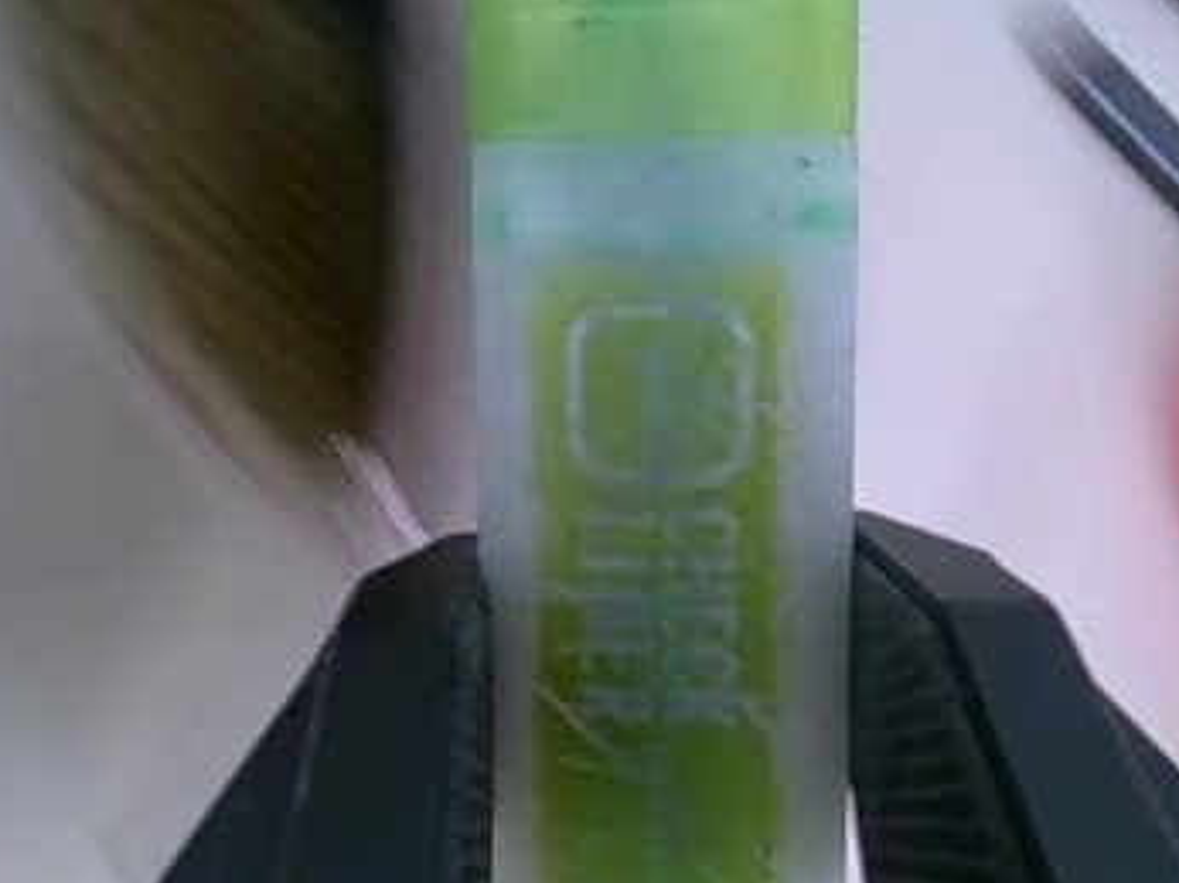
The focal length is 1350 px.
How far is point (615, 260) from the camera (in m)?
0.085
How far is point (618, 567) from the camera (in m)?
0.087
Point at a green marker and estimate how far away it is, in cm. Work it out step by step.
Location: (662, 253)
Edges: (482, 456), (853, 456)
Span in the image = 853 − 482 = 371 px
Actual span ≈ 2.4 cm
Distance from the camera = focal length × actual span / span in the image = 1350 × 2.4 / 371 = 8.7 cm
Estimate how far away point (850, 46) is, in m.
0.085
